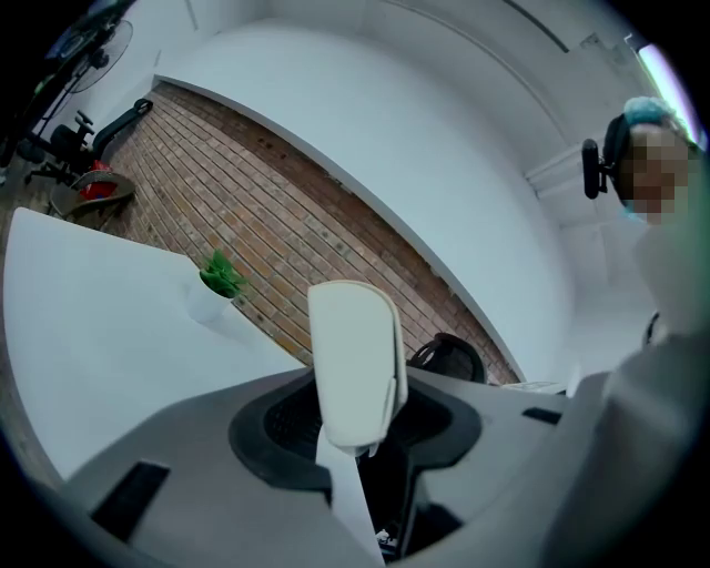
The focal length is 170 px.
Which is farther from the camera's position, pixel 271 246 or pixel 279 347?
pixel 271 246

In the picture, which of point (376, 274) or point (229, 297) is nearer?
point (229, 297)

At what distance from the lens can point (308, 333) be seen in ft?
2.358

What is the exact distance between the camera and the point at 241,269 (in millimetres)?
664

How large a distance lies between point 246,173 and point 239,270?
49.9 cm

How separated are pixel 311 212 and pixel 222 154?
25.90 inches

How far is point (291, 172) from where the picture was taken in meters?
0.717

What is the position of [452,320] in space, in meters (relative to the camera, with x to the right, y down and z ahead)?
(0.556, 0.212, 0.874)

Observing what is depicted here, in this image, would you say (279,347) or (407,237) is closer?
(279,347)

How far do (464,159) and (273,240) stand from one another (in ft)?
3.907

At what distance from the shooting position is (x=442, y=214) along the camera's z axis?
724 mm

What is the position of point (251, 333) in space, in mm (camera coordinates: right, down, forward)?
(-341, 165, 488)

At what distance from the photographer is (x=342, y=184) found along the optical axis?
76.6 centimetres

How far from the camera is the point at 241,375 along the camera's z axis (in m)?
0.300

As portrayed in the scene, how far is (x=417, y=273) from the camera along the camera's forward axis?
2.730 ft

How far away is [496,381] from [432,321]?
89.4 centimetres

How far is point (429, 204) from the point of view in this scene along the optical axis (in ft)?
2.332

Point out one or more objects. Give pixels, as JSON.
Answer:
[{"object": "case", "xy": [353, 344]}]
